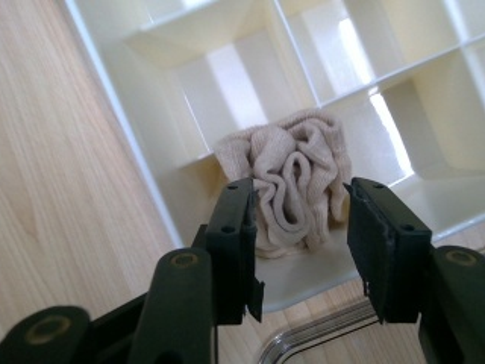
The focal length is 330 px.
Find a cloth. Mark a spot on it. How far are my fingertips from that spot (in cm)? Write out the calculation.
Where the fingertips would meet: pixel (299, 201), depth ≈ 11.2 cm
Cloth: pixel (288, 153), depth ≈ 12.6 cm
Ahead = object depth − fingertip depth = 12.6 − 11.2 = 1.4 cm
Right of the fingertips ≈ -0.3 cm
Down from the fingertips ≈ -1.7 cm
Distance = √(ahead² + right² + down²) = √(1.4² + (-0.3)² + (-1.7)²) = 2.2 cm
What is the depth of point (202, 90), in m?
0.182
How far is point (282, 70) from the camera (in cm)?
18.1
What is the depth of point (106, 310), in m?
0.188
